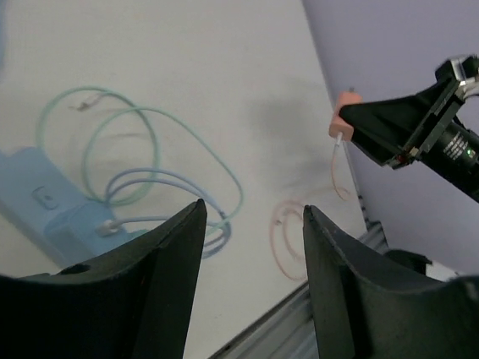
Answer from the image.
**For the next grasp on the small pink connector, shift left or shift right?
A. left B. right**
B

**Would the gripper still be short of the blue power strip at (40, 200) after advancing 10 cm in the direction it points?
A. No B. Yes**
A

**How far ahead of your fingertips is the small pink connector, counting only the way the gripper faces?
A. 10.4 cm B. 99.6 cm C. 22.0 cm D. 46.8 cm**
C

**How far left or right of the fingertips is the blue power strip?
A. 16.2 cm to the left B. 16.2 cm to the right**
A

